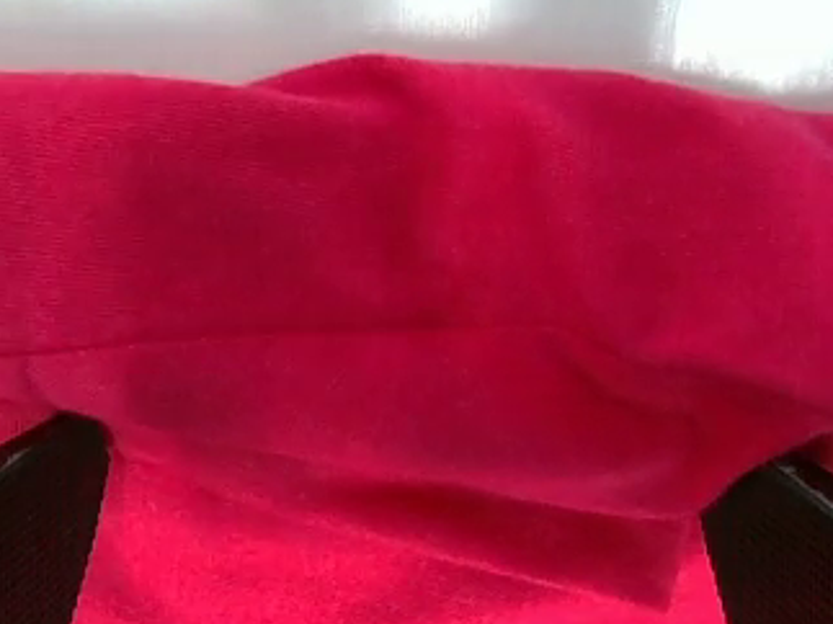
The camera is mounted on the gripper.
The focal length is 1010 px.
### Could you work out how far sideways the hand has to go to line up with the red cloth seen at (426, 339)? Reply in plain English.
The horizontal offset in the image from the tool tip to the red cloth seen at (426, 339) is 0.2 inches to the right.

